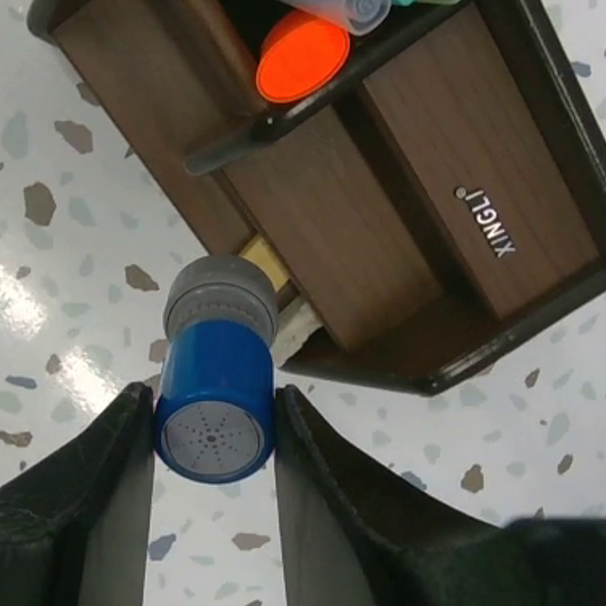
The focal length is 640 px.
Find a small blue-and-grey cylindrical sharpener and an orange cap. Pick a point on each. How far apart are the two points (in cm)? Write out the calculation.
Small blue-and-grey cylindrical sharpener: at (213, 415), depth ≈ 13.0 cm
Orange cap: at (307, 50), depth ≈ 16.0 cm
Difference across the image ≈ 9.1 cm
Depth difference = 16.0 − 13.0 = 3.0 cm
Straight-line distance = √(difference across the image² + depth difference²) = √(9.1² + 3.0²) = 9.6 cm
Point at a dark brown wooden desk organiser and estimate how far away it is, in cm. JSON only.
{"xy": [460, 100], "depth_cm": 18.8}
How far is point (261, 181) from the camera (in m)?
0.232
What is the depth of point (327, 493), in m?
0.082
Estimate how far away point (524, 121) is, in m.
0.191
